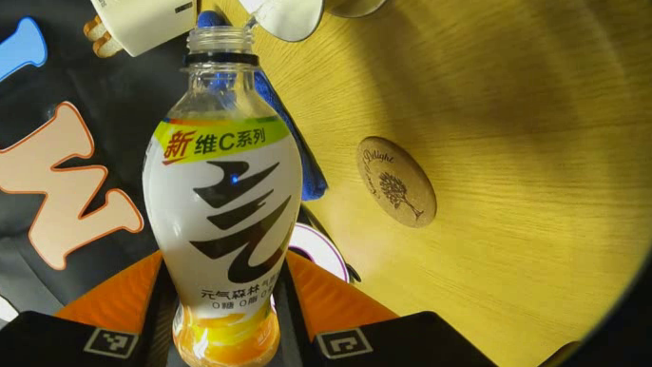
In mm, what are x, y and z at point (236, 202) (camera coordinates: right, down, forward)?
(-26, 7, 87)

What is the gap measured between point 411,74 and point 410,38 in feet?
0.077

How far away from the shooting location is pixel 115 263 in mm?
636

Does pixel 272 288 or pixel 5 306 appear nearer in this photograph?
pixel 272 288

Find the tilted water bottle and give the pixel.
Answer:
[223, 202]

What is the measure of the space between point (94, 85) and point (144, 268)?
67.1cm

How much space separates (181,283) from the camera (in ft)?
0.331

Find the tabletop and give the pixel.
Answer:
(523,68)

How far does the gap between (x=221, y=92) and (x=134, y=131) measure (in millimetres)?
637

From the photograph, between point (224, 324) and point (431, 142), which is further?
point (431, 142)

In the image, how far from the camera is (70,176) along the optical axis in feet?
1.772

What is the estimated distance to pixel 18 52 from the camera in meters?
0.388

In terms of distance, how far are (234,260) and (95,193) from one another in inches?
27.85

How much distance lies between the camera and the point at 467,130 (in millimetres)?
137

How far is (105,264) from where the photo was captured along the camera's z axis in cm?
62.7

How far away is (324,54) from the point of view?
0.649 feet

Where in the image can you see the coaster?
(395, 194)

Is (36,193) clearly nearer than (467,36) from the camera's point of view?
No

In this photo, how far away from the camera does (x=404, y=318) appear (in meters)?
0.086

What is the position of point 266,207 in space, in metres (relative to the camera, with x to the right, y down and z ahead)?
(-0.018, 0.009, 0.094)
